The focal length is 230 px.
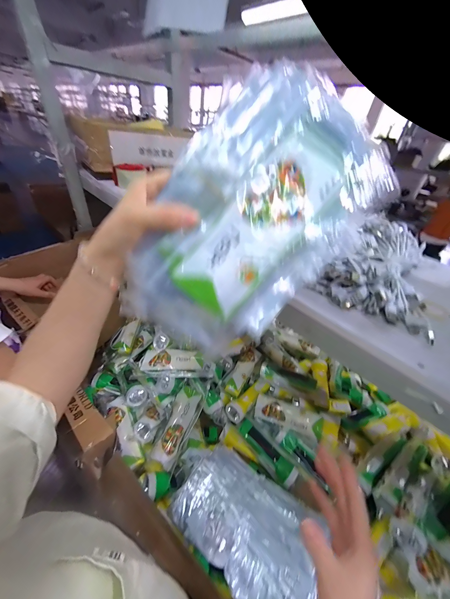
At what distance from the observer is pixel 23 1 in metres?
0.555

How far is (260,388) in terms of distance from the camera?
692 mm

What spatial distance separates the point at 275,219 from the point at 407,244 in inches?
15.98

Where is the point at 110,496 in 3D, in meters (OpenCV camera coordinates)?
(-0.223, 0.383, 0.437)

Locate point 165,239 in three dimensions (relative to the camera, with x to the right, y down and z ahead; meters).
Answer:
(-0.058, -0.059, 0.222)

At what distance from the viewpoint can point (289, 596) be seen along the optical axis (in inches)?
13.91

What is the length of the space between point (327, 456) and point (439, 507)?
1.505ft

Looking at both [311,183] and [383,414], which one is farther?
[383,414]

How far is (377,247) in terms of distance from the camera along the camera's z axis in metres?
0.456

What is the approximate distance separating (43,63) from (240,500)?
1250 mm

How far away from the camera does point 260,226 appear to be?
0.668 feet

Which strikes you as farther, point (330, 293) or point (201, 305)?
point (330, 293)

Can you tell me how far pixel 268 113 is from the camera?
19.3cm

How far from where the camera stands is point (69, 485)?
611 mm

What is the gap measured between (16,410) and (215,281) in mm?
242

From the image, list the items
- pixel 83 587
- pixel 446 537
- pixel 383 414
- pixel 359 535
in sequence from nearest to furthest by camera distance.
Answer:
pixel 83 587 → pixel 359 535 → pixel 446 537 → pixel 383 414

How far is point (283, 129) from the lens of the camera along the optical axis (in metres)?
0.195

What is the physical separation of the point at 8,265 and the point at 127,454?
65.9 centimetres

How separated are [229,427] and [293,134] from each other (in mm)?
637

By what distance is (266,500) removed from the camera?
44.7cm

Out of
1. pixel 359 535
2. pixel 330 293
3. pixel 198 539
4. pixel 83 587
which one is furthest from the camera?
pixel 198 539

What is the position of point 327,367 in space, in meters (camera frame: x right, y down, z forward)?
(0.332, 0.220, 0.730)

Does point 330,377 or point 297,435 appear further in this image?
point 330,377
